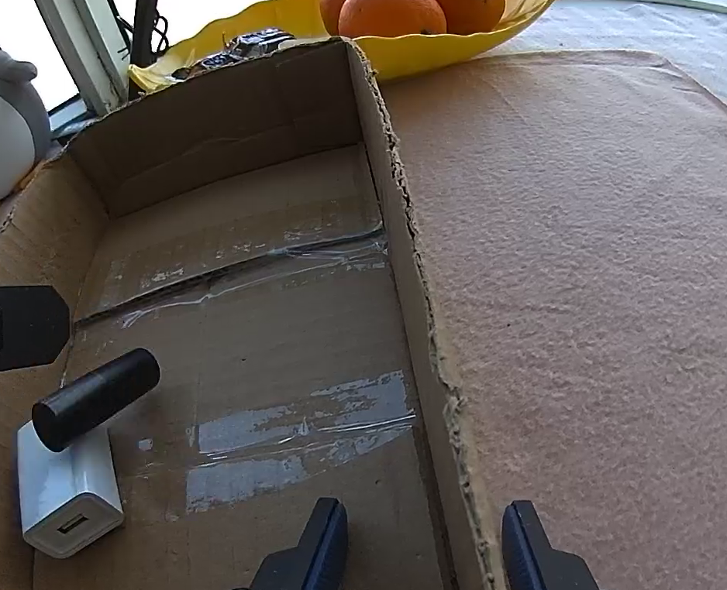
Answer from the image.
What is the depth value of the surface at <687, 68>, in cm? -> Around 28.6cm.
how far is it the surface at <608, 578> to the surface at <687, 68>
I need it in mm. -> Around 375mm.
